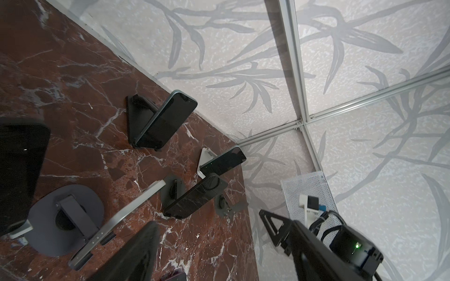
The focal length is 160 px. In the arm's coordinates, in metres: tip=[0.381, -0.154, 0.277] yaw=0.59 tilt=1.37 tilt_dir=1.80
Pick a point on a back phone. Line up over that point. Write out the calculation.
Back phone: at (233, 157)
Where the gripper would land: (38, 260)
Gap right in the picture: about 0.288 m
Gap up in the picture: about 0.262 m
Picture right, in the arm's axes = (cos(yaw), sin(yaw)) = (cos(0.59), sin(0.59)) = (0.831, 0.556)
Picture up, in the arm's axes = (-sin(yaw), cos(yaw)) = (-0.556, 0.831)
Move = gap right * picture right + gap up * picture up = 0.288 * (0.831, 0.556) + 0.262 * (-0.556, 0.831) = (0.094, 0.378) m
Goal = tip + move = (0.381, -0.154) + (0.094, 0.378) = (0.475, 0.224) m
Distance to move = sqrt(0.094^2 + 0.378^2) = 0.390 m
Already lined up (within 0.02 m)? 0.390 >= 0.02, so no
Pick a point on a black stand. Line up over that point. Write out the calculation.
Black stand: at (141, 108)
Where the gripper would land: (38, 260)
Gap right in the picture: about 0.026 m
Gap up in the picture: about 0.286 m
Picture right, in the arm's axes = (cos(yaw), sin(yaw)) = (cos(0.59), sin(0.59)) = (0.831, 0.556)
Picture up, in the arm's axes = (-sin(yaw), cos(yaw)) = (-0.556, 0.831)
Move = gap right * picture right + gap up * picture up = 0.026 * (0.831, 0.556) + 0.286 * (-0.556, 0.831) = (-0.137, 0.252) m
Goal = tip + move = (0.381, -0.154) + (-0.137, 0.252) = (0.244, 0.098) m
Distance to move = sqrt((-0.137)^2 + 0.252^2) = 0.287 m
Already lined up (within 0.02 m)? 0.287 >= 0.02, so no
